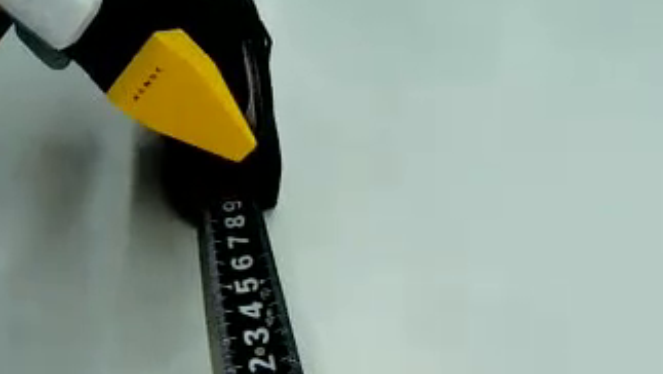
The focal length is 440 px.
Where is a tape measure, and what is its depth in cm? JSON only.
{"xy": [255, 352], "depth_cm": 12.0}
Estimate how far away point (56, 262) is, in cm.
17.1
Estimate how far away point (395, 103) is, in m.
0.24
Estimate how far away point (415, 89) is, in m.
0.25
